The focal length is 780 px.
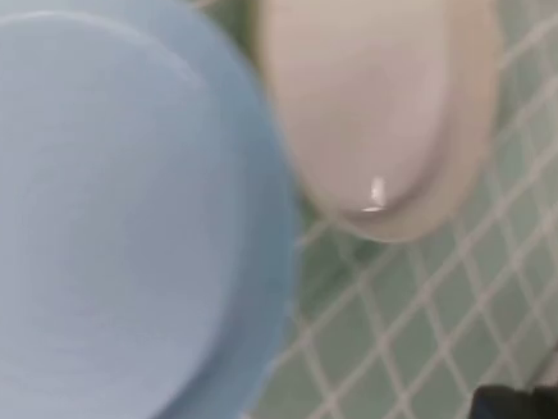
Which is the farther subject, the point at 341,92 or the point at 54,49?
the point at 341,92

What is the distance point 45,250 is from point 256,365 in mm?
107

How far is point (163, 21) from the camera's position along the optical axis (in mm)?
315

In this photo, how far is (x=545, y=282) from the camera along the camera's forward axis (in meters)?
0.546

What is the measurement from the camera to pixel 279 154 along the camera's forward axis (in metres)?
0.350

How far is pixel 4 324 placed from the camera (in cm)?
28.3

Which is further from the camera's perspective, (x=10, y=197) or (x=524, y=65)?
(x=524, y=65)

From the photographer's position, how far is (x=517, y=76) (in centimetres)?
53.6

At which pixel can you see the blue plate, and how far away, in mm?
[46,232], 296 mm

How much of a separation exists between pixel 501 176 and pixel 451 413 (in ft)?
0.518

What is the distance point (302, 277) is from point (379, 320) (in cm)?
6.2

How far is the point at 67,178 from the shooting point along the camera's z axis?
0.994 ft

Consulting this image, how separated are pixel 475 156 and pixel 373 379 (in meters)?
0.139

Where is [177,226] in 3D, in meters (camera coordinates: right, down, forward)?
(-0.044, 0.007, 0.337)

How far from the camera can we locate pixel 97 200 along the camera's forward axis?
1.023 ft

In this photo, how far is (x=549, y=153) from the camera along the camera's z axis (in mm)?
559

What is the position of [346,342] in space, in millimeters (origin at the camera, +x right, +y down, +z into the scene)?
(36, 72, 419)

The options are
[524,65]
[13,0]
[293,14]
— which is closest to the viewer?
[13,0]
